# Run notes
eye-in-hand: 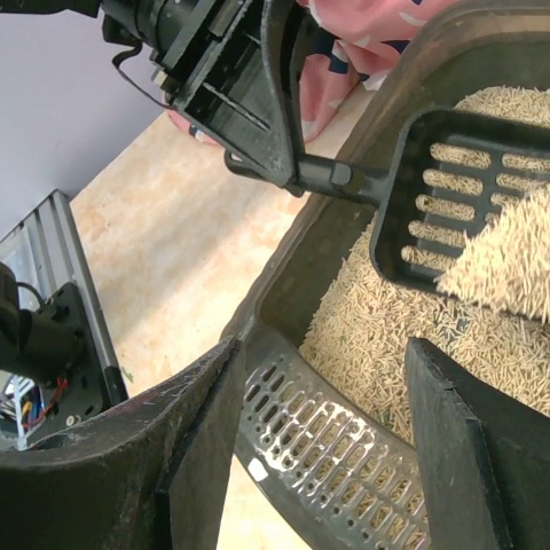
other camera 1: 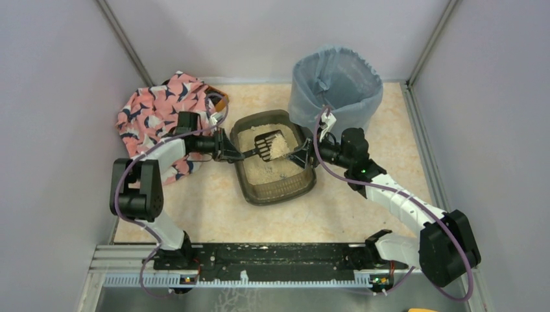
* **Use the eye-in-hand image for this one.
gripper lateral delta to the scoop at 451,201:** 0.066 m to the right.
